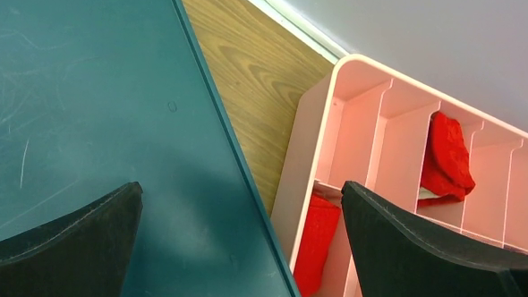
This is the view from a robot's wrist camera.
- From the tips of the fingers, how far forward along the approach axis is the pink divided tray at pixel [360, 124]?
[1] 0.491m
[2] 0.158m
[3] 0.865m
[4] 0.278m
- [2] 0.158m
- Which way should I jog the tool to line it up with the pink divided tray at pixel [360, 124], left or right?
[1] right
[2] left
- [1] right
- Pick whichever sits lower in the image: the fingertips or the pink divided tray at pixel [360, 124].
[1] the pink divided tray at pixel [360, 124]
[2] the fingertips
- [2] the fingertips
